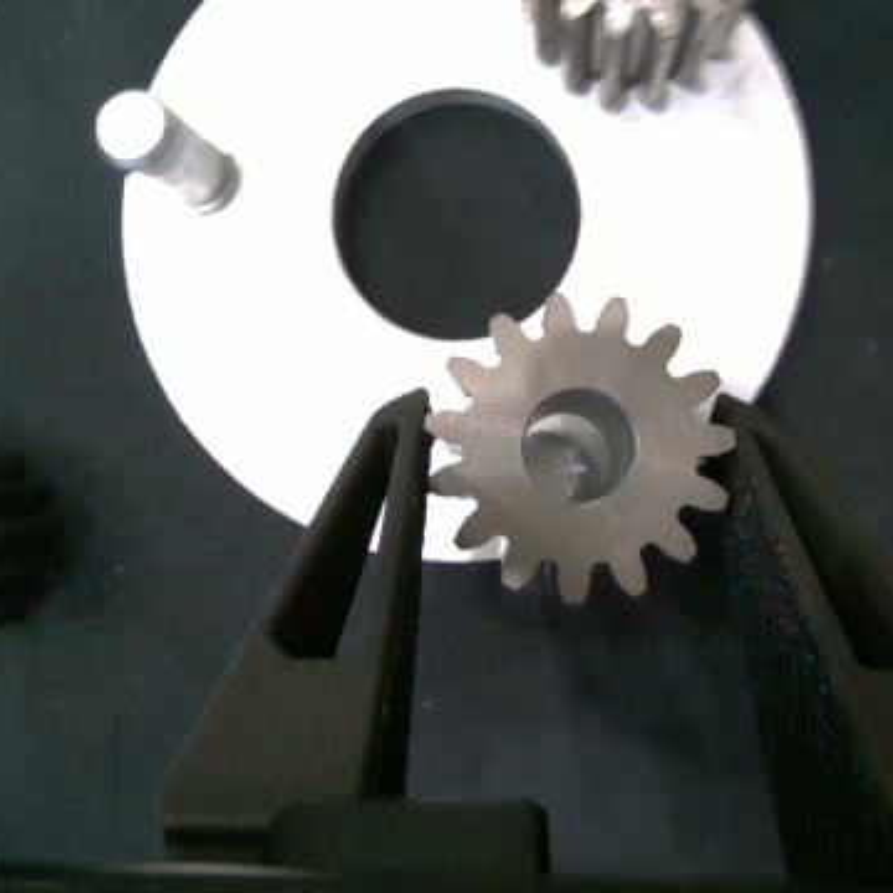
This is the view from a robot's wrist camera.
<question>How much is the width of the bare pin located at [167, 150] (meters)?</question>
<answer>My estimate is 0.011 m.</answer>
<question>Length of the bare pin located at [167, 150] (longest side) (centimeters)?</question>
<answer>That's around 2.9 cm.</answer>
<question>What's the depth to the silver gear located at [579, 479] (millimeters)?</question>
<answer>I'd say 111 mm.</answer>
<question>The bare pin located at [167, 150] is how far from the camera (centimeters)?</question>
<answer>About 13.9 cm.</answer>
